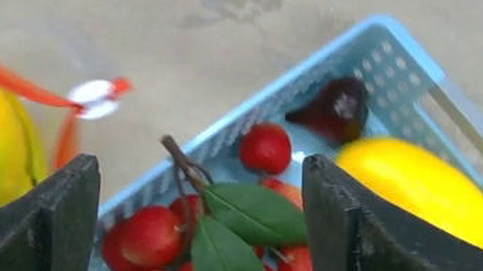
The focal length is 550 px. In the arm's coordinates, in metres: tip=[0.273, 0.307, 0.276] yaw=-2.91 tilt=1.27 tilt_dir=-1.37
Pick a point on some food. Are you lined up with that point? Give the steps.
Food: pixel (393, 167)
Spot straight below the gripper: (168, 249)
Error right in the image ≈ 0.156 m
Error up in the image ≈ 0.060 m
Image right, in the arm's axes = (cos(yaw), sin(yaw)) = (cos(-2.91), sin(-2.91)) = (-0.973, -0.230)
Image up, in the arm's axes = (-sin(yaw), cos(yaw)) = (0.230, -0.973)
Move = error right · image right + error up · image up = 0.156 · (-0.973, -0.230) + 0.060 · (0.230, -0.973) = (-0.138, -0.094) m
New position = tip + move = (0.273, 0.307) + (-0.138, -0.094) = (0.135, 0.213) m
Length of the move = √((-0.138)² + (-0.094)²) = 0.167 m
Lined up (within 0.02 m)? 0.167 ≥ 0.02, so no
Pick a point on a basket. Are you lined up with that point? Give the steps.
Basket: pixel (416, 107)
Spot straight below the gripper: (168, 249)
Error right in the image ≈ 0.180 m
Error up in the image ≈ 0.105 m
Image right, in the arm's axes = (cos(yaw), sin(yaw)) = (cos(-2.91), sin(-2.91)) = (-0.973, -0.230)
Image up, in the arm's axes = (-sin(yaw), cos(yaw)) = (0.230, -0.973)
Move = error right · image right + error up · image up = 0.180 · (-0.973, -0.230) + 0.105 · (0.230, -0.973) = (-0.151, -0.144) m
New position = tip + move = (0.273, 0.307) + (-0.151, -0.144) = (0.122, 0.163) m
Length of the move = √((-0.151)² + (-0.144)²) = 0.209 m
Lined up (within 0.02 m)? 0.209 ≥ 0.02, so no
